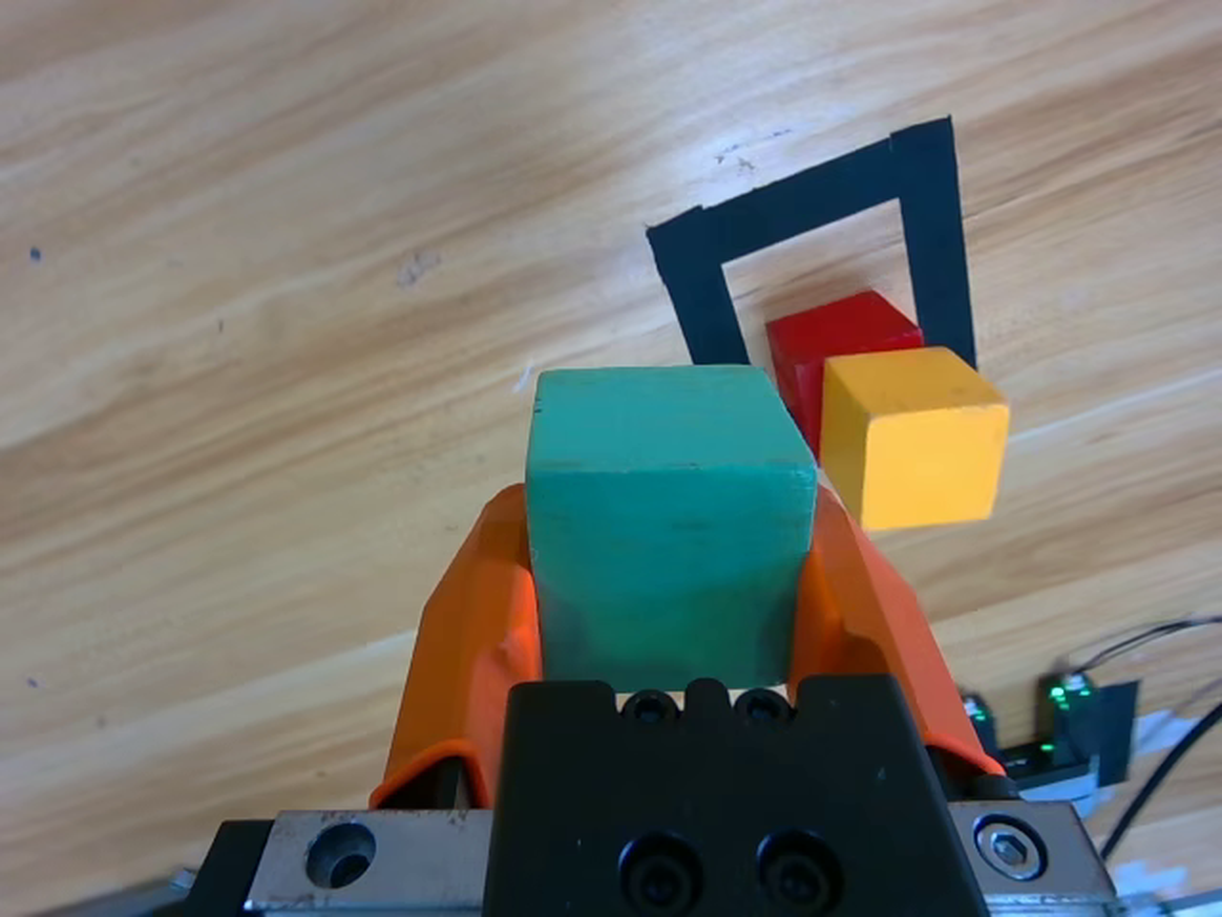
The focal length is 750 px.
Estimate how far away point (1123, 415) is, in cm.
29.9
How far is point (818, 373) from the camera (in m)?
0.24
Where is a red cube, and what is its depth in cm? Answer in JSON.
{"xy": [863, 323], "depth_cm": 24.6}
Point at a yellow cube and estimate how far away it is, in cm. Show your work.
Pixel: (913, 421)
Opposite edges: (824, 444), (1007, 431)
Apparent size = √((1007 − 824)² + (444 − 431)²) = 183 px
Actual size ≈ 5.2 cm
Distance = focal length × actual size / apparent size = 750 × 5.2 / 183 = 21.3 cm
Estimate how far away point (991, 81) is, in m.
0.23
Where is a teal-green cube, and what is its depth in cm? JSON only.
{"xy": [669, 476], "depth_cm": 10.6}
